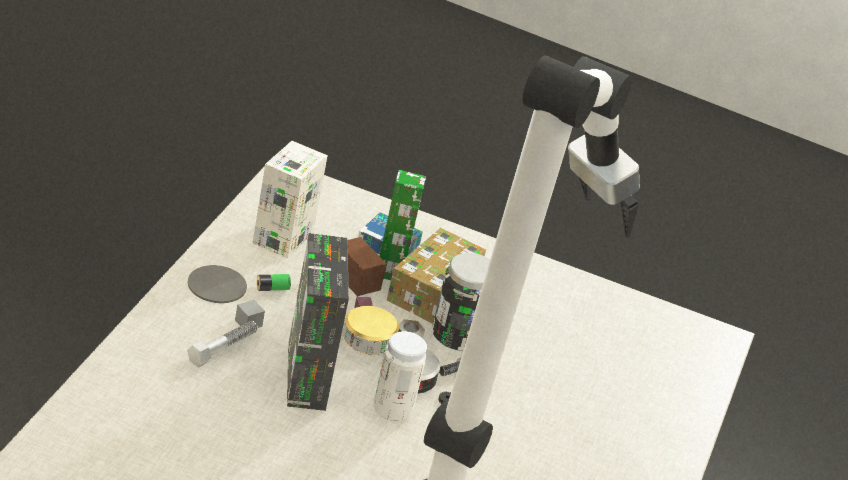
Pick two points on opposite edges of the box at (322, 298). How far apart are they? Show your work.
True size ≈ 25.4 cm
Opposite edges: (302, 407), (334, 236)
Size in pixels = √((334 − 302)² + (407 − 236)²) = 174 px
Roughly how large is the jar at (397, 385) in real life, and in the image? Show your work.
True size ≈ 13.5 cm
Opposite edges: (390, 419), (410, 332)
Size in pixels = √((410 − 390)² + (419 − 332)²) = 89 px
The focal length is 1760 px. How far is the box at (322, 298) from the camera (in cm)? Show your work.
Depth = focal length × true size ÷ size in pixels = 1760 × 25.4 ÷ 174 = 256.9 cm
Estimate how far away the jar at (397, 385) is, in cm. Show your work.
Depth = focal length × true size ÷ size in pixels = 1760 × 13.5 ÷ 89 = 267.0 cm
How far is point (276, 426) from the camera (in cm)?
253.1
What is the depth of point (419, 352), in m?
2.522
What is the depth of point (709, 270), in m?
4.525
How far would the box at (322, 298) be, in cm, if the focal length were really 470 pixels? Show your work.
Depth = focal length × true size ÷ size in pixels = 470 × 25.4 ÷ 174 = 68.6 cm
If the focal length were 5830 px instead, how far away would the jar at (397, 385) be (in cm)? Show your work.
Depth = focal length × true size ÷ size in pixels = 5830 × 13.5 ÷ 89 = 884.3 cm
